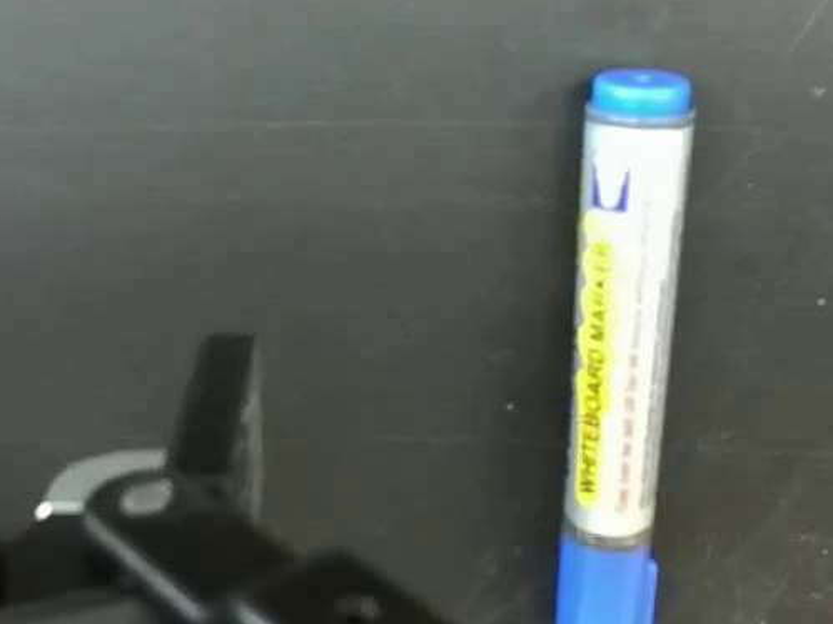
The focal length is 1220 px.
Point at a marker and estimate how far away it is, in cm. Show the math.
Pixel: (638, 119)
Edges: (574, 354), (666, 361)
Span in the image = √((666 - 574)² + (361 - 354)²) = 92 px
True span ≈ 1.7 cm
Depth = focal length · true span / span in the image = 1220 · 1.7 / 92 = 22.5 cm
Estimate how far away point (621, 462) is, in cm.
23.8
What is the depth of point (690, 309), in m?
0.245
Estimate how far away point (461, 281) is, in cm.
23.9
